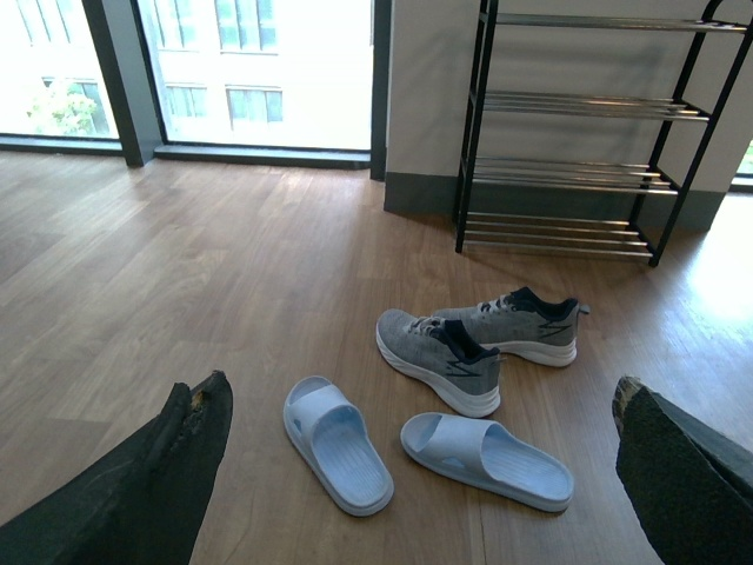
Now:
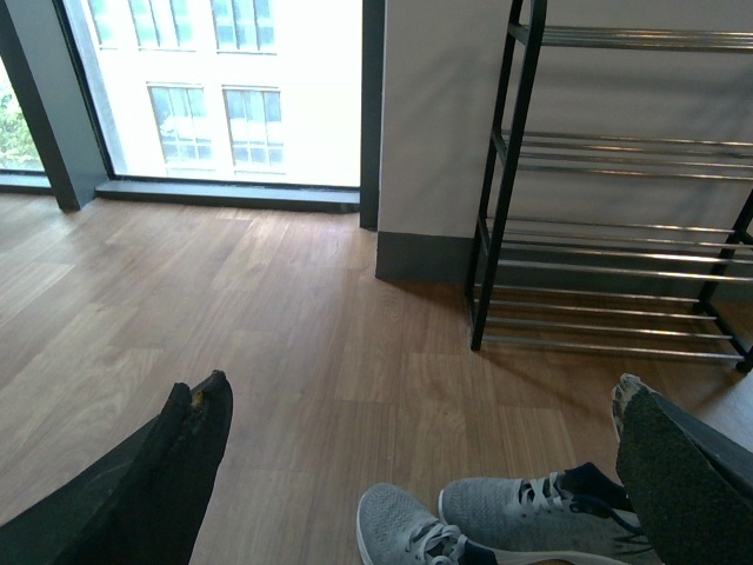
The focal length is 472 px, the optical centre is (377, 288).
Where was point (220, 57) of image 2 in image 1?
[223, 56]
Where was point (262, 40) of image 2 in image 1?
[265, 40]
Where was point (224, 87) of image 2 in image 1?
[227, 87]
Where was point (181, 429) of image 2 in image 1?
on the gripper
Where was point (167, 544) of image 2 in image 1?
on the gripper
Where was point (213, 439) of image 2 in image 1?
on the gripper
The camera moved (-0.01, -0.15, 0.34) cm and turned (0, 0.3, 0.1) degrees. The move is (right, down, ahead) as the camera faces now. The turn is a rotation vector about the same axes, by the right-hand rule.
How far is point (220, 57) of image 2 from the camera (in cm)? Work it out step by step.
Same point in image 1: (223, 56)
Lens distortion: small
With the camera's turn undone = (223, 56) rotated by (0, -0.3, -0.1) degrees = (220, 56)
Shift in y = 56 - 57 = -1 px, too small to triangulate
Depth by eye ≈ 139.2 cm
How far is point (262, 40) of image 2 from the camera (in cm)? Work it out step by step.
Same point in image 1: (265, 40)
Lens distortion: small
With the camera's turn undone = (265, 40) rotated by (0, -0.3, -0.1) degrees = (262, 40)
Shift in x = 262 - 262 = 0 px, too small to triangulate
Depth by eye ≈ 135.8 cm
